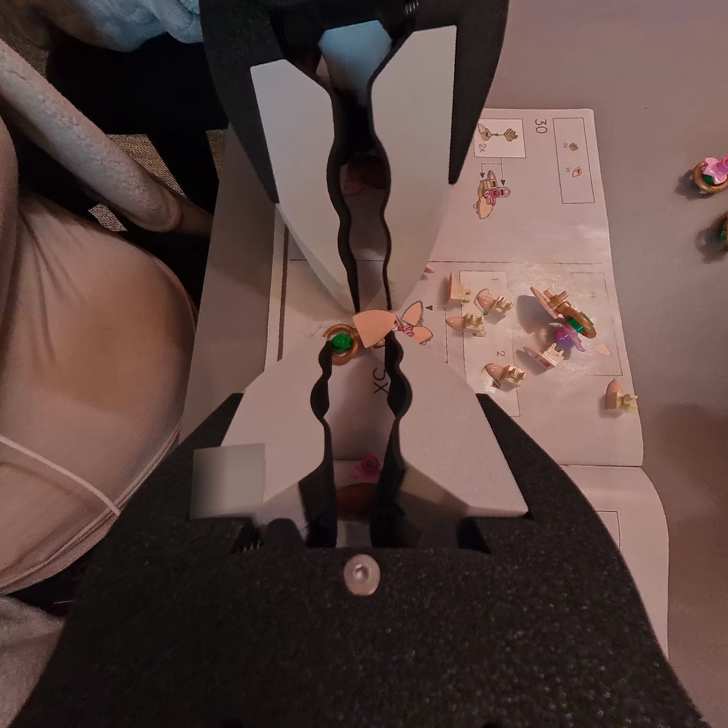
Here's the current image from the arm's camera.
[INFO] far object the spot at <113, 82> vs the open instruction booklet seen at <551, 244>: The spot at <113, 82>.
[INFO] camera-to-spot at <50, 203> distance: 8.2 in.
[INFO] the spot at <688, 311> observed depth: 6.2 in.
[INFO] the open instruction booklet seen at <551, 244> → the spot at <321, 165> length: 5.0 in.
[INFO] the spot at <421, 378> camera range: 3.9 in.
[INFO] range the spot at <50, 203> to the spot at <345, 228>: 9.0 in.
